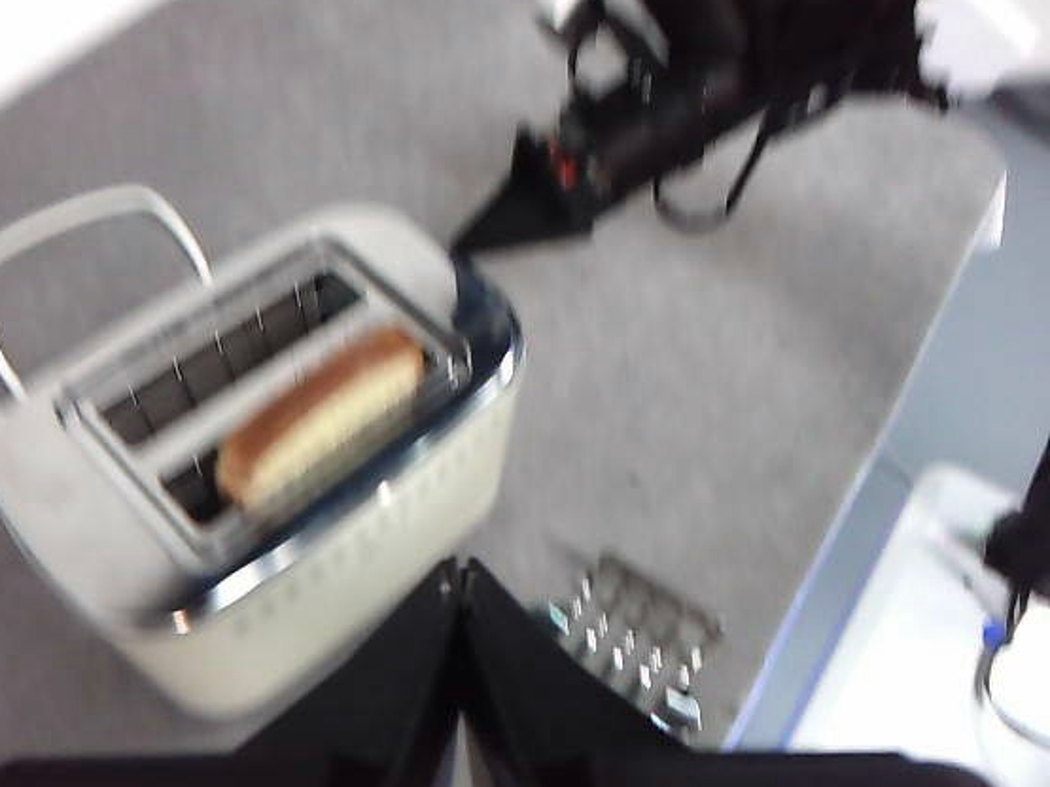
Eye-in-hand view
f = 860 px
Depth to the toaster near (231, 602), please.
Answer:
About 35.5 centimeters from the camera.
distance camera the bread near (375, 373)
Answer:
Roughly 39.1 centimeters from the viewpoint.
